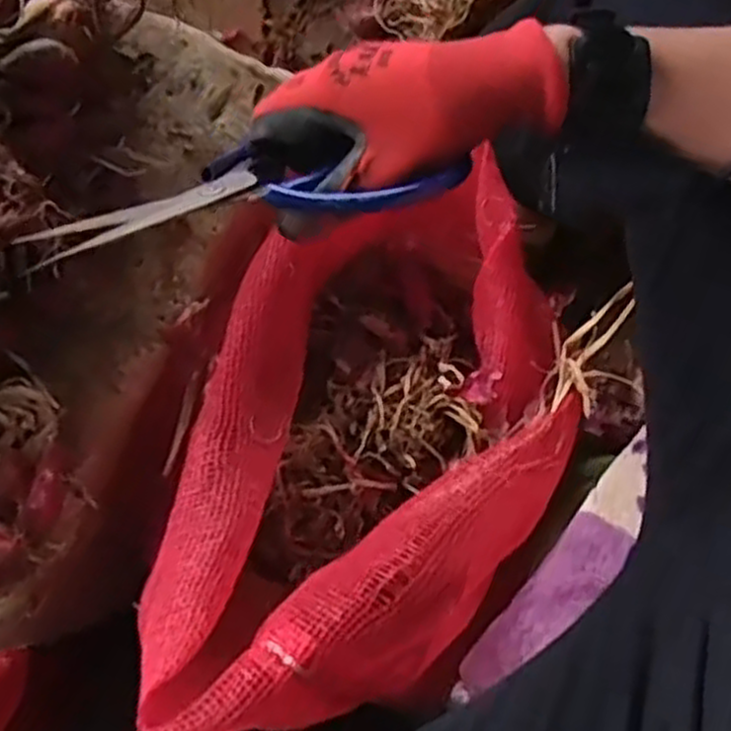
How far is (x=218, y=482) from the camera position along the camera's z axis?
49.8 centimetres

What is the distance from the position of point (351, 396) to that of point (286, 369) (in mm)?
73

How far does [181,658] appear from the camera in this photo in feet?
1.493

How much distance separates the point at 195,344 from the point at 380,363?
137mm

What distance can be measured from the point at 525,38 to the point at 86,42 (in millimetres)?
305

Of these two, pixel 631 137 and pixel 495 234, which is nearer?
pixel 631 137

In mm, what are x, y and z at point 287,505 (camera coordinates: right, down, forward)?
(-50, 90, 588)

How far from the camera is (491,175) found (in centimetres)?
54.9

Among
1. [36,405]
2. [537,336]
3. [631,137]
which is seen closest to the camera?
[631,137]

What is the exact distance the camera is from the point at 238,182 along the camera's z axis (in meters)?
0.365

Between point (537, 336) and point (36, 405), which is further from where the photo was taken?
point (537, 336)

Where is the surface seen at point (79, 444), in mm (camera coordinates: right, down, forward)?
(-187, 44, 567)

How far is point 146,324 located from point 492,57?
1.097ft

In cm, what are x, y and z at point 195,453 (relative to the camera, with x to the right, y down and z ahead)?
(-10.0, 4.7, 51.0)

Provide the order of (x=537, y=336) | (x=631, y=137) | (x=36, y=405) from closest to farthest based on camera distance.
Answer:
(x=631, y=137), (x=36, y=405), (x=537, y=336)

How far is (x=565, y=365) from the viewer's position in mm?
573

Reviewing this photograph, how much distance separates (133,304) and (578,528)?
33.5 centimetres

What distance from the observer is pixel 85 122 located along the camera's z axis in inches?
20.26

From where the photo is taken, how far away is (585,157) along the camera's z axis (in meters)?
0.352

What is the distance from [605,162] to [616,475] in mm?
262

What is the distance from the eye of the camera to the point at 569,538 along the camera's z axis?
1.752ft

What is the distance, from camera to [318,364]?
60.6cm
